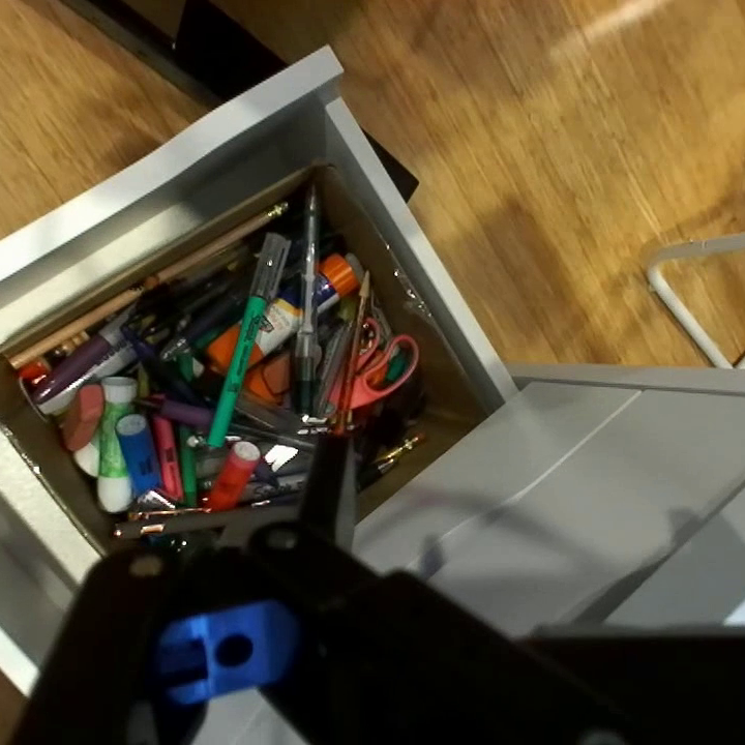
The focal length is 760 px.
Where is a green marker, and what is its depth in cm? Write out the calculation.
Position in the image: (273, 251)
Endpoints: (218, 446), (279, 235)
Size in the image = √((279 − 218)² + (446 − 235)²) = 220 px
Physical size ≈ 13.3 cm
Distance from the camera = focal length × physical size / size in the image = 760 × 13.3 / 220 = 45.9 cm
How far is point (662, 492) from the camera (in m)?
0.28
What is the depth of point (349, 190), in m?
0.45
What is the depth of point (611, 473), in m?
0.31
